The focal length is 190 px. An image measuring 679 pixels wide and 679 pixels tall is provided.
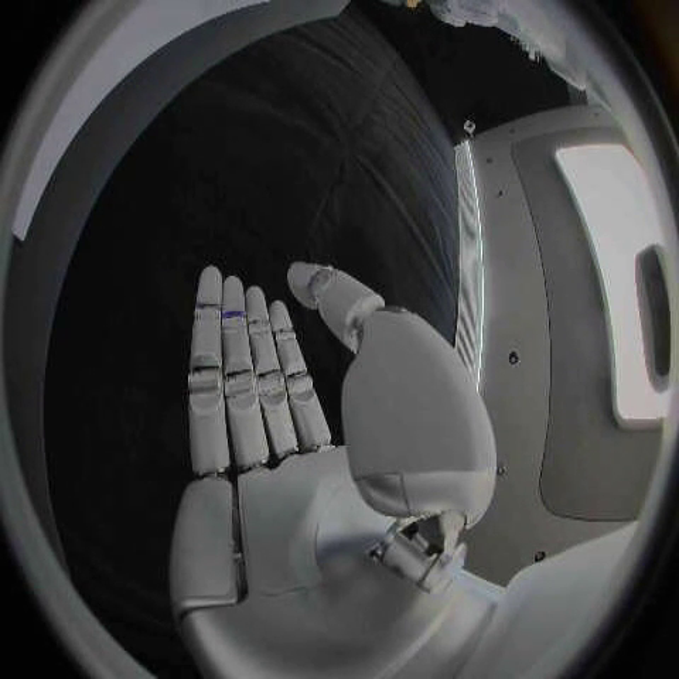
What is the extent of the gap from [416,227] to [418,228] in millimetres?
19

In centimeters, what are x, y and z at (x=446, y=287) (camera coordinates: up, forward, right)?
(34.7, 142.8, 95.3)

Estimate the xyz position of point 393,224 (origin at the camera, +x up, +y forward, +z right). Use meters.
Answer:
(0.531, 0.994, 0.348)

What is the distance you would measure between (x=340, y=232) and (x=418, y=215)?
0.77m

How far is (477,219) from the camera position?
1621mm

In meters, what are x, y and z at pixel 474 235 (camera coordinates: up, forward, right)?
(0.901, 1.620, 1.529)

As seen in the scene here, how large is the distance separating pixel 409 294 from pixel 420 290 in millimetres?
146

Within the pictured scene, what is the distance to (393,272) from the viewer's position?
98.8cm

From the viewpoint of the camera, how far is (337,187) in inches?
29.39

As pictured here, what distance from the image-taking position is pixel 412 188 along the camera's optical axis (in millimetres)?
1133

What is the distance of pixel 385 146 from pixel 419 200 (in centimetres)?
41.3

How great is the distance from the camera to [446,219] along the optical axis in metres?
1.51

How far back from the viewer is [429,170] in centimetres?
133.0

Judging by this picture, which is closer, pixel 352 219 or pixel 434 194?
pixel 352 219

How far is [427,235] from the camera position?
4.077 feet

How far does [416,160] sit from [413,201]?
400 millimetres

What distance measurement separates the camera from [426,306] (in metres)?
1.20

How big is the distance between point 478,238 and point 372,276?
165.6 cm

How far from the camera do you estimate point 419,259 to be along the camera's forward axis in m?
1.16

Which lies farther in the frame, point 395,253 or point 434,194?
point 434,194
